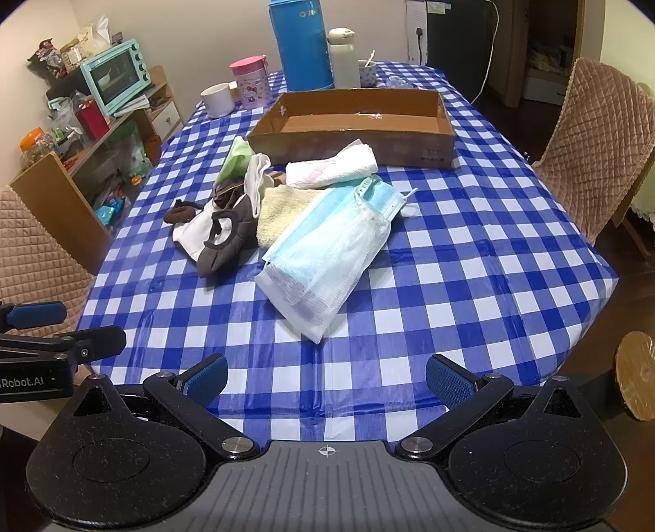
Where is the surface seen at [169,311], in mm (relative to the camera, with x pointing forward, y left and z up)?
(354, 200, -35)

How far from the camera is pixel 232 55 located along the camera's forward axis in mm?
1125

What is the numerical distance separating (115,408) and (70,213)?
1.079 m

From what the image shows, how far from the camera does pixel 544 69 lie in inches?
77.49

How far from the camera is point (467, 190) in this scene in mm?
412

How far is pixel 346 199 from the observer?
36.4 centimetres

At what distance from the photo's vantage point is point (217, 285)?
1.202 ft

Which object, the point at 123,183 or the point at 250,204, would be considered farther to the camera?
the point at 123,183

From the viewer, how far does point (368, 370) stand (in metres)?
0.283

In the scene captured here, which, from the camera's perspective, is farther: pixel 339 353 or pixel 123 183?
pixel 123 183

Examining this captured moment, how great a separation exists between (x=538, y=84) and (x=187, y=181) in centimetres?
345.8

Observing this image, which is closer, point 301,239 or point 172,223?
point 301,239

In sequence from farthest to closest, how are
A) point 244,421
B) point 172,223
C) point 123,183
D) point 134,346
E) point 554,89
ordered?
1. point 554,89
2. point 123,183
3. point 172,223
4. point 134,346
5. point 244,421

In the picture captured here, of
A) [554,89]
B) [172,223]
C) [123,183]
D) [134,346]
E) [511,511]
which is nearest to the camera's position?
[511,511]

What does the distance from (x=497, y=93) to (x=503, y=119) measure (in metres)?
0.522

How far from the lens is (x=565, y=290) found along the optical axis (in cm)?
29.6

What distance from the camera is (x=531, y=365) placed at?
25.6 cm

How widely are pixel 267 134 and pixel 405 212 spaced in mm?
258

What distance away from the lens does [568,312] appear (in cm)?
27.9

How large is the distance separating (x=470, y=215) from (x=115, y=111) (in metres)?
1.368

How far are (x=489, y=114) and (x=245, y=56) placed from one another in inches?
80.63

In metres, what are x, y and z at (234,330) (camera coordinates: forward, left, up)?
(0.326, 0.102, -0.052)

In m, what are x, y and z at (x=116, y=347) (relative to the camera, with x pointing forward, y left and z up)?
(0.156, 0.131, -0.040)
